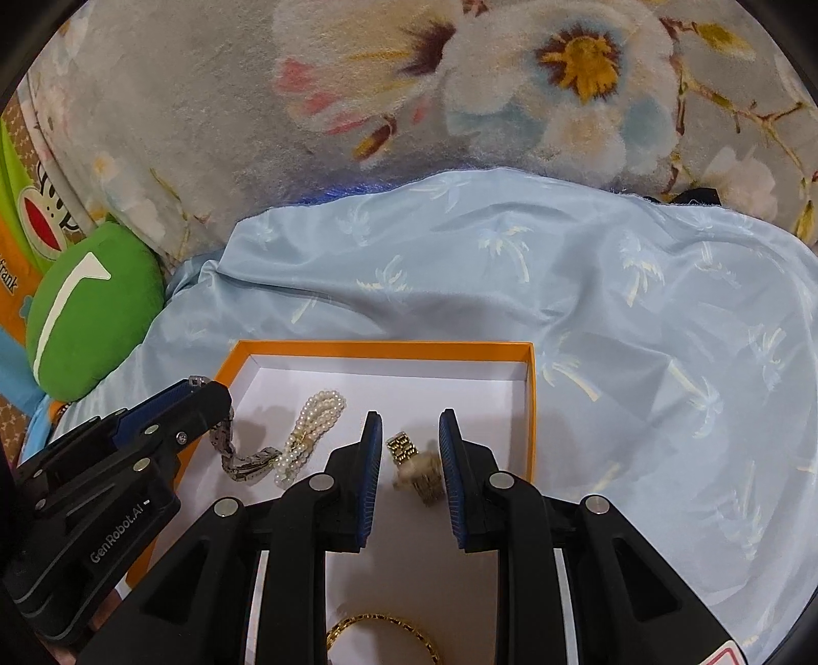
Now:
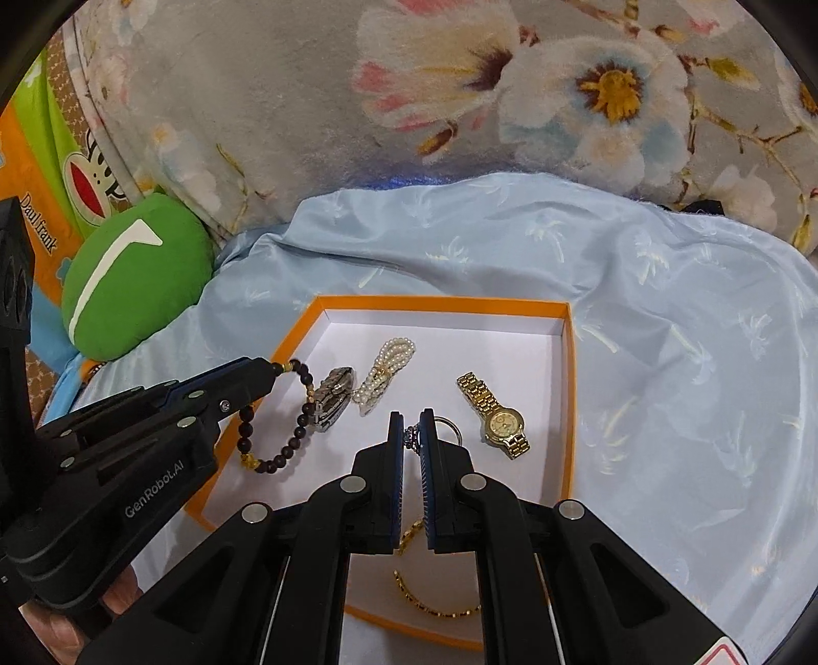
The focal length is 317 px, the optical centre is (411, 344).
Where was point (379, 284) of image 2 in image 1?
[312, 318]
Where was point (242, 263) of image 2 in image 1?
[185, 295]
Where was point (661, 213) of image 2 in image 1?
[648, 207]
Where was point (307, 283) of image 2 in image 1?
[241, 318]
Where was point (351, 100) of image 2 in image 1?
[275, 105]
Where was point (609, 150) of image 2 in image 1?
[582, 134]
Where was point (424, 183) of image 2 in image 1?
[363, 192]
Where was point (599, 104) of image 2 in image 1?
[567, 79]
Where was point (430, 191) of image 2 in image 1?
[368, 201]
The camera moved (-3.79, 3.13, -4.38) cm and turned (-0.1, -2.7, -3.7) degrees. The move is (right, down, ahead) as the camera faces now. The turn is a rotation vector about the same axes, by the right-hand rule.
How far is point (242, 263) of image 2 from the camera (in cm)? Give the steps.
In image 1: (185, 295)
Lens distortion: too large to triangulate
Depth by eye ≈ 41.3 cm
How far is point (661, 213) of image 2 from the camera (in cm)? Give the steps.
In image 1: (648, 207)
Lens distortion: too large to triangulate
Depth by eye ≈ 22.5 cm
